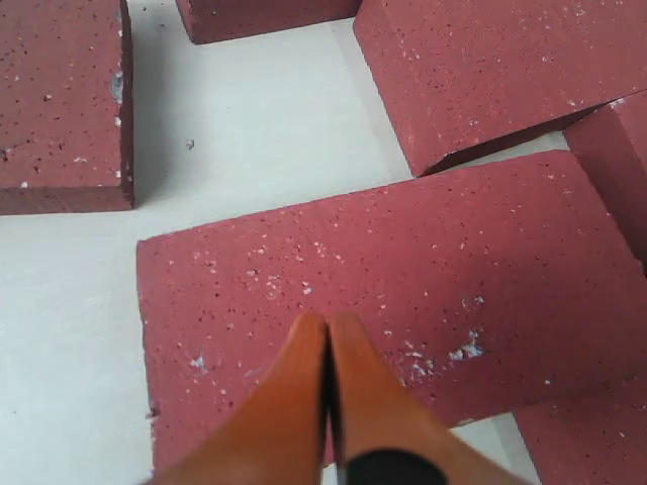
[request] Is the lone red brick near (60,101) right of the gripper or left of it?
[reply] left
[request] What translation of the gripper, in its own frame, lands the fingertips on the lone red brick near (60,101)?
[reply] 12.9 cm left; 4.0 cm up; 14.9 cm forward
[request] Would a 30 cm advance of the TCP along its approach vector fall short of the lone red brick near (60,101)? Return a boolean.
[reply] false
